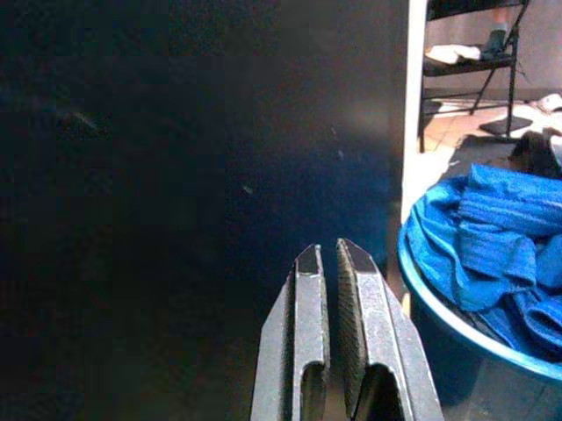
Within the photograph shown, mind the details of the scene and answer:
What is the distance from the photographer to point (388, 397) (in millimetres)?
66

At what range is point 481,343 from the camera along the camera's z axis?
0.327m

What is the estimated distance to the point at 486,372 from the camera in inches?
13.76

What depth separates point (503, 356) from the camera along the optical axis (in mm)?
316

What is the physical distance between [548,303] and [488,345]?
0.230 feet

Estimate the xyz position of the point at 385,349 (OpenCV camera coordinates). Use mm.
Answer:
(19, 26, 69)

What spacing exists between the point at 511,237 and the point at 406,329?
13.97 inches

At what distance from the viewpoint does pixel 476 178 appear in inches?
16.25

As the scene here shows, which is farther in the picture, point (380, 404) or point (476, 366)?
point (476, 366)

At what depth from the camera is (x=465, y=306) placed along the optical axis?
36.5 cm

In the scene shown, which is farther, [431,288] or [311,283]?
[431,288]

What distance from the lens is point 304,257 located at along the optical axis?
9.9 centimetres

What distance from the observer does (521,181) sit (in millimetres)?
382

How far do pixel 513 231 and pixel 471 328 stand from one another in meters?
0.110

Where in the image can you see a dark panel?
[176, 175]

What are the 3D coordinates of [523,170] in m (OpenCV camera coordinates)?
(0.303, -0.057, 0.456)

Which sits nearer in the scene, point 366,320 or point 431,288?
point 366,320

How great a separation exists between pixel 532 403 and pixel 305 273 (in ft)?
1.215
